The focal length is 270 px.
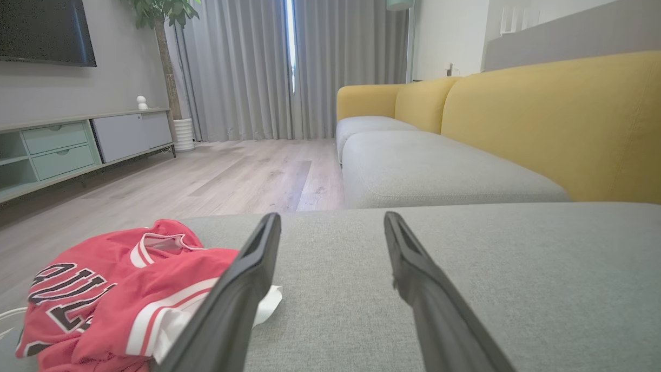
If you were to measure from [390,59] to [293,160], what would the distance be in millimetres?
2004

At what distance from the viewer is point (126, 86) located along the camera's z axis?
8.288ft

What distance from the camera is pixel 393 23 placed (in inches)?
131.37

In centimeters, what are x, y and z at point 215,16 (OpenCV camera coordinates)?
(-141.7, -208.9, 330.0)

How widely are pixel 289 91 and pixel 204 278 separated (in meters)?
3.597

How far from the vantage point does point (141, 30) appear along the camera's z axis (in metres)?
2.748

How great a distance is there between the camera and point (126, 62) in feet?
8.335

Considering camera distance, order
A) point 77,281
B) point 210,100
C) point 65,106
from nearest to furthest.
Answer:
point 77,281 → point 65,106 → point 210,100

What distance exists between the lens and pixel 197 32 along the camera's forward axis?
10.971ft

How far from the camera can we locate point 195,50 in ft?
11.153

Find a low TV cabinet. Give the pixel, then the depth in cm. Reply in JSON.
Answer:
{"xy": [66, 150], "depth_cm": 158.9}

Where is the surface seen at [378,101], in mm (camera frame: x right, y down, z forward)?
(497, -866, 2764)

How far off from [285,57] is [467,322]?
12.529 feet

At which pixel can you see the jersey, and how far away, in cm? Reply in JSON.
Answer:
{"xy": [179, 269], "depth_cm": 24.7}

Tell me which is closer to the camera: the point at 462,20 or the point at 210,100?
the point at 462,20

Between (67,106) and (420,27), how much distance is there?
3.306m

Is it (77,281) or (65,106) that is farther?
(65,106)

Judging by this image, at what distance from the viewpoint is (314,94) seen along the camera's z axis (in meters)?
3.577

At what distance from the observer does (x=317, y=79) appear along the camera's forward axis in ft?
11.566
